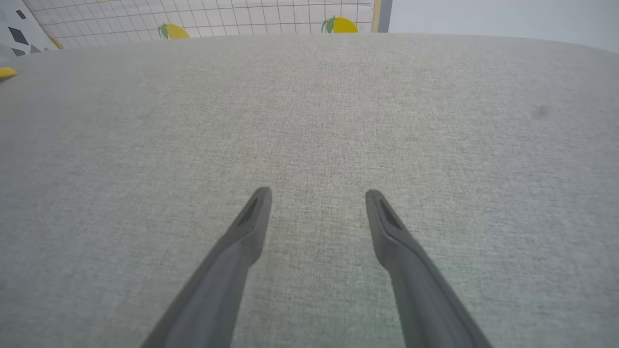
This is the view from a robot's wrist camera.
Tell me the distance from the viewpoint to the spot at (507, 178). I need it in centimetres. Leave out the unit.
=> 13.7
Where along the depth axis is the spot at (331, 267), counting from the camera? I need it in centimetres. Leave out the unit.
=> 11.1
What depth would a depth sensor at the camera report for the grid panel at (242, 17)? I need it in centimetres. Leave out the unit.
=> 76.5
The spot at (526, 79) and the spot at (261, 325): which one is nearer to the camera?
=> spot at (261, 325)
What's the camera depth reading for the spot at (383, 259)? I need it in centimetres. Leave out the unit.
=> 8.4
